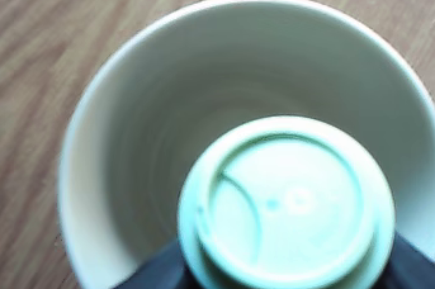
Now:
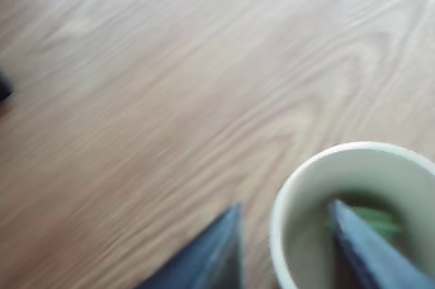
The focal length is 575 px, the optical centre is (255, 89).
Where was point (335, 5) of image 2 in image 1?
out of view
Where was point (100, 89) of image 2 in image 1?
out of view
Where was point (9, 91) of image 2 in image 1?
out of view
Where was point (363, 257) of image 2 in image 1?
on the gripper
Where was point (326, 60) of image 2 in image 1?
out of view
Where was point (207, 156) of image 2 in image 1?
out of view
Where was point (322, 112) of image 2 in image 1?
out of view
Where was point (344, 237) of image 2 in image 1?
on the gripper
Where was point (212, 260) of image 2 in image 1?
on the gripper
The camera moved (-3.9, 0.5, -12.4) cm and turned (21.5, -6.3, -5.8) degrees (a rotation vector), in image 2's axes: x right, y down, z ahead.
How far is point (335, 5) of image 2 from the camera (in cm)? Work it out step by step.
Same point in image 1: out of view, so can't triangulate
Estimated depth ≈ 37.6 cm
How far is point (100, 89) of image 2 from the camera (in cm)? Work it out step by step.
Same point in image 1: out of view, so can't triangulate
Estimated depth ≈ 34.4 cm
